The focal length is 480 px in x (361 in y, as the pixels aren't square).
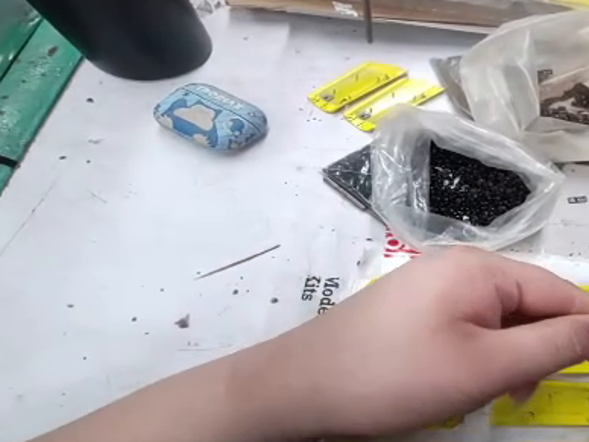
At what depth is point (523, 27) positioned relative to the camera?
283 mm

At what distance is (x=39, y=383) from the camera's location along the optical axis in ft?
1.023

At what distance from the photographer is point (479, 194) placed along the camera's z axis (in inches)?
11.80

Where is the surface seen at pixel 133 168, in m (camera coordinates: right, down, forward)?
(-0.095, -0.045, 0.355)

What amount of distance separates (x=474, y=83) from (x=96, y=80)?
0.257 m

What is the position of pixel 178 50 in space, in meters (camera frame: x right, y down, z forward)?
(-0.073, -0.155, 0.370)

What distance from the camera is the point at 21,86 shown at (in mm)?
406

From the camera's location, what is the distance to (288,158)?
0.341 metres

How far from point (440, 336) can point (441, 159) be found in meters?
0.198

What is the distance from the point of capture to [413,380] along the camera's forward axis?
15.5 centimetres

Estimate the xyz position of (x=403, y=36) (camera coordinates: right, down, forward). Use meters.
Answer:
(0.083, -0.194, 0.368)

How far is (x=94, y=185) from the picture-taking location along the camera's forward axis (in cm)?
35.5

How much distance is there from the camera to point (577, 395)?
9.65 inches

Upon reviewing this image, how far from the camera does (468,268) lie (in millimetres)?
173
